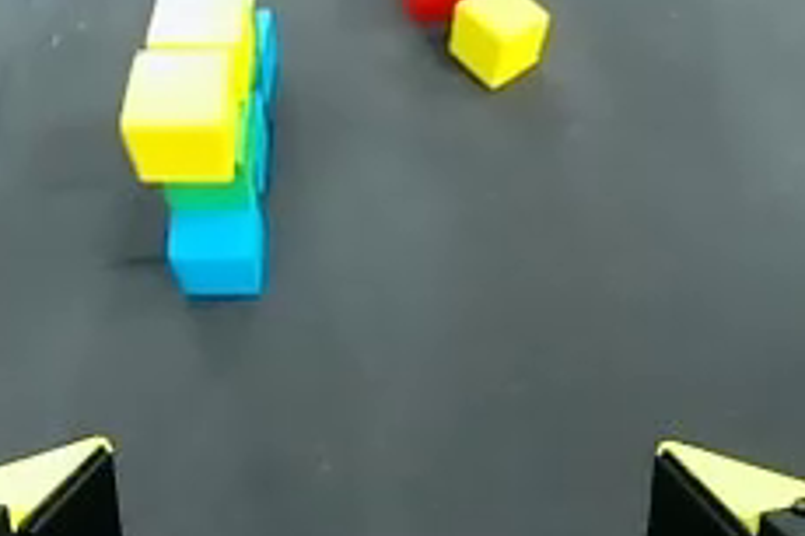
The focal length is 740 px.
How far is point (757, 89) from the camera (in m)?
0.34
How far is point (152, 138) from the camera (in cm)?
21.4
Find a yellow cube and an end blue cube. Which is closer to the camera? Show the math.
Yellow cube: pixel (498, 29), depth: about 31.4 cm
End blue cube: pixel (218, 246), depth: about 25.3 cm
Compare the depths: 25.3 < 31.4
Answer: end blue cube
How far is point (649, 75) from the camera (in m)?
0.34
